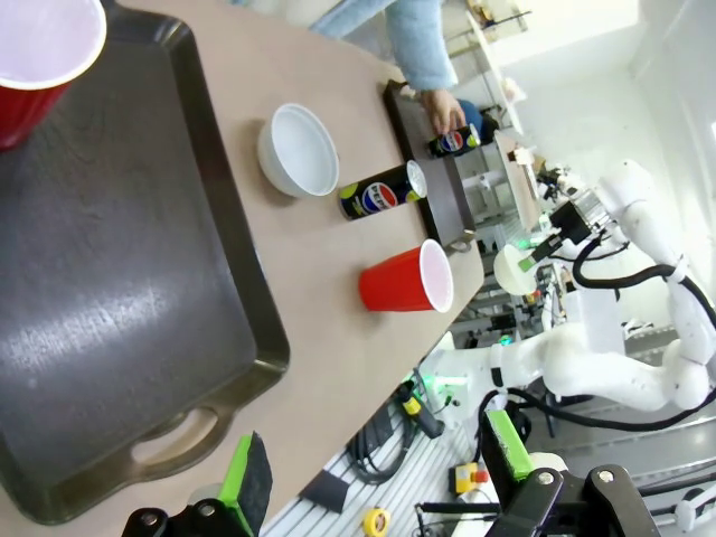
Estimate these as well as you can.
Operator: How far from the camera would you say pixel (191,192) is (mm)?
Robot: 351
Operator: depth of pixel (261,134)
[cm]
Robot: 40.9
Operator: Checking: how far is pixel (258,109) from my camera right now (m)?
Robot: 0.458
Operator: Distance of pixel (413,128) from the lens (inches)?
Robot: 34.4
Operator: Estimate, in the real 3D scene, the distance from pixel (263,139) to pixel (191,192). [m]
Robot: 0.101
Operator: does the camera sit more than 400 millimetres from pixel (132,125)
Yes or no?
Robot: No.
